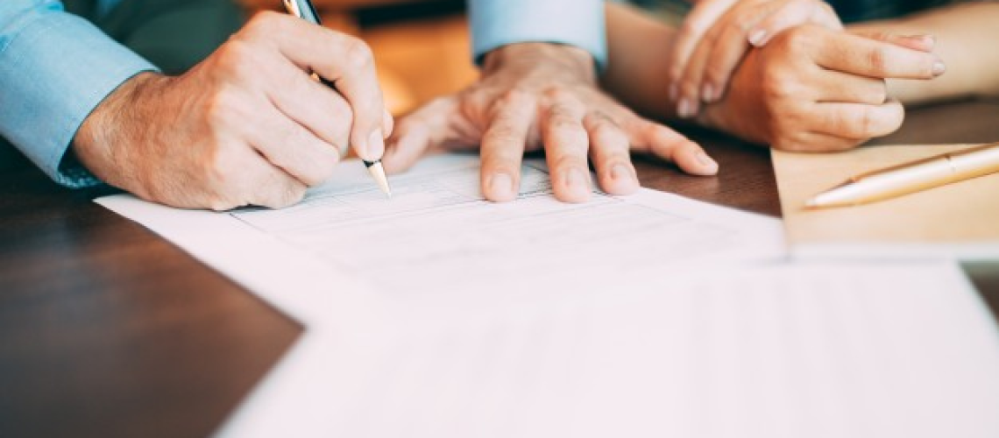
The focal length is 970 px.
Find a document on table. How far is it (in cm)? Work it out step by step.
Position in the image: (456, 236)
Edges: (97, 201), (782, 236)
Span in pixels = √((782 - 97)² + (236 - 201)²) = 686 px
Physical span ≈ 28.0 cm
Distance from the camera = focal length × physical span / span in pixels = 970 × 28.0 / 686 = 39.6 cm
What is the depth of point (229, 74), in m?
0.44
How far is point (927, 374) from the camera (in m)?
0.29
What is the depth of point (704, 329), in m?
0.31
